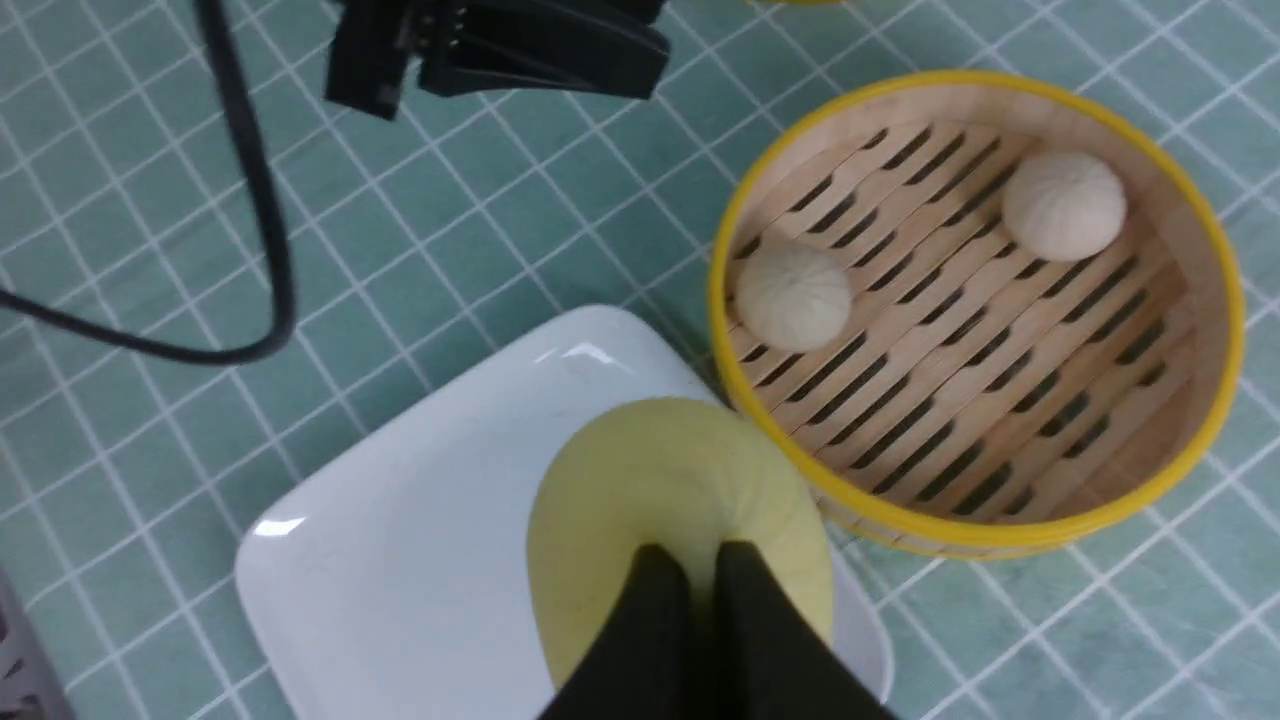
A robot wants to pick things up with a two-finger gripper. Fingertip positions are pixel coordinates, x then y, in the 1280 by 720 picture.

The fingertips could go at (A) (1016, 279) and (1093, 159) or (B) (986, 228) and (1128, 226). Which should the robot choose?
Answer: B

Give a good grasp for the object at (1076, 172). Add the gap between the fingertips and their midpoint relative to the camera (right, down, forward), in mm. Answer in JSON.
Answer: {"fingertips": [[983, 182], [1131, 255]], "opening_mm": 74, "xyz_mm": [187, -75, 431]}

